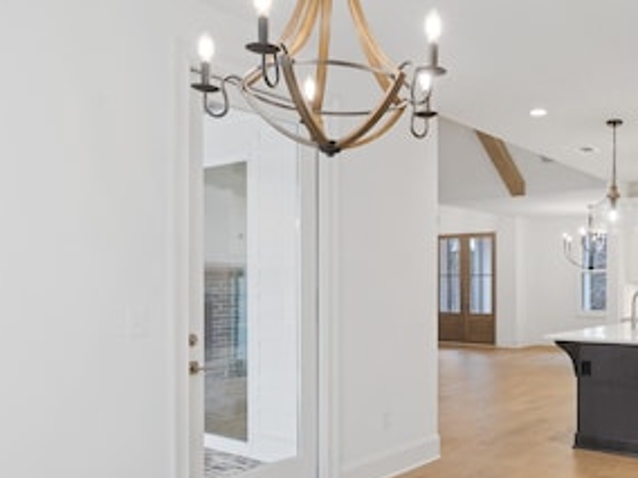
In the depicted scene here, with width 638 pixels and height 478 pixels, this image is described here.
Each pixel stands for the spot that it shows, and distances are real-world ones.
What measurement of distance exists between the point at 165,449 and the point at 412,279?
203cm

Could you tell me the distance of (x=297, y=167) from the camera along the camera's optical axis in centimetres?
403

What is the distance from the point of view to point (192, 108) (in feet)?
11.3

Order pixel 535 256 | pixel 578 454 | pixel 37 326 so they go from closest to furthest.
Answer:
pixel 37 326 < pixel 578 454 < pixel 535 256

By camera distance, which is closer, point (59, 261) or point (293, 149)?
point (59, 261)

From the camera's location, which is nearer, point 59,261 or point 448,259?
point 59,261

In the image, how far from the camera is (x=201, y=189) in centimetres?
346

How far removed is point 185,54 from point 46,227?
107cm

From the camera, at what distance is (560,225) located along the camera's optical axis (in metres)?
12.5

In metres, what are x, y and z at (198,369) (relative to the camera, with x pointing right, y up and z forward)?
(-0.56, -0.66, 3.40)

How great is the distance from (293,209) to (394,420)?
1.57 metres

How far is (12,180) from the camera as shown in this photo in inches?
115

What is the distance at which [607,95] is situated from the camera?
450 centimetres

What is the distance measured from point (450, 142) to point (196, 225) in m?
7.84

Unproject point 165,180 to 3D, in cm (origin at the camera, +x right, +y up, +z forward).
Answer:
(-68, 26, 333)

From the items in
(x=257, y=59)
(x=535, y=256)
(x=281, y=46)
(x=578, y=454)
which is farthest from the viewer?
(x=535, y=256)

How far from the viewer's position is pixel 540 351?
1162 cm

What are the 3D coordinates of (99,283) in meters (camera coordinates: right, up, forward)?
(-0.90, -0.21, 3.10)

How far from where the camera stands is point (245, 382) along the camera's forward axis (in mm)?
3738

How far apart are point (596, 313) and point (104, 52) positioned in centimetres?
1111

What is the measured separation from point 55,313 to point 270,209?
1314mm

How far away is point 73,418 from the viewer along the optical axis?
9.80ft

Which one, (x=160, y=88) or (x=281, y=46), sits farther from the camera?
(x=160, y=88)
